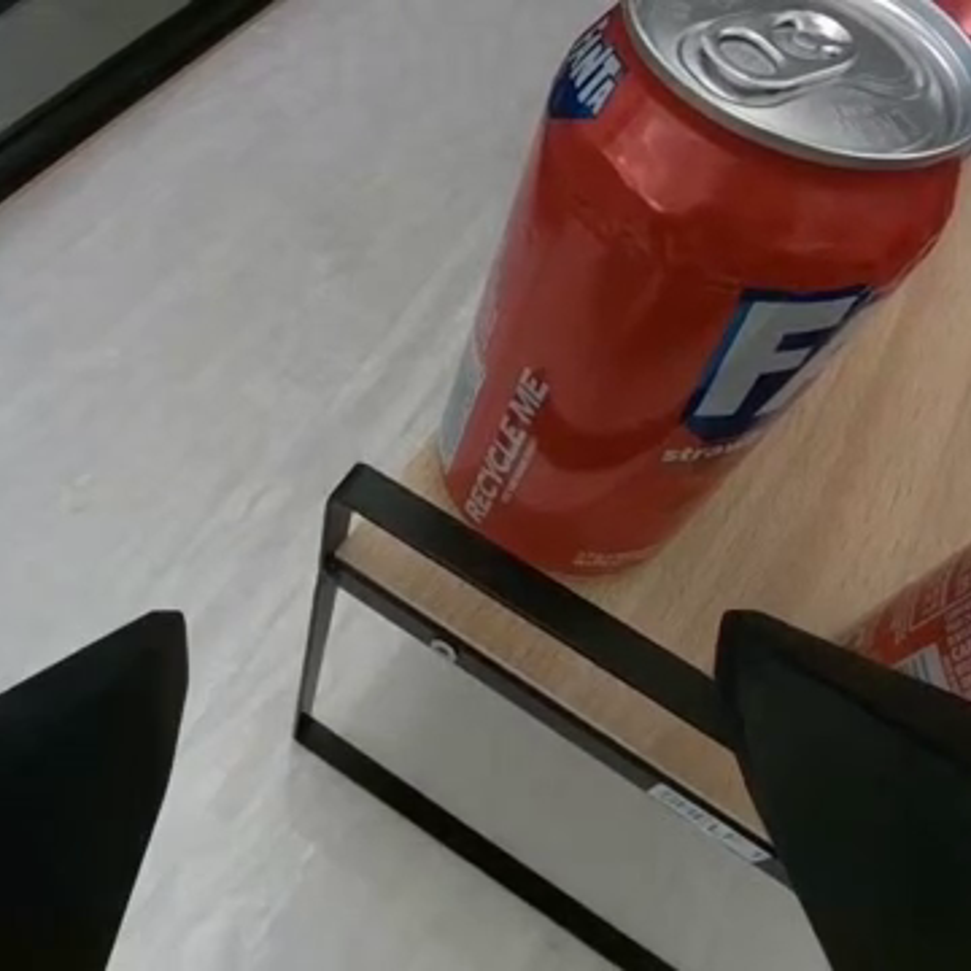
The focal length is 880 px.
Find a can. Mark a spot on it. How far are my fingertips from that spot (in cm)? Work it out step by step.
Where the fingertips would meet: pixel (445, 646), depth ≈ 11.0 cm
Can: pixel (737, 192), depth ≈ 11.8 cm
Forward = object depth − fingertip depth = 11.8 − 11.0 = 0.8 cm
Right of the fingertips ≈ 4.1 cm
Down from the fingertips ≈ -6.0 cm
Distance = √(forward² + right² + down²) = √(0.8² + 4.1² + (-6.0)²) = 7.3 cm
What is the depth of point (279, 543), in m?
0.373
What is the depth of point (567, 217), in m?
0.135
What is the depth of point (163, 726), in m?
0.098
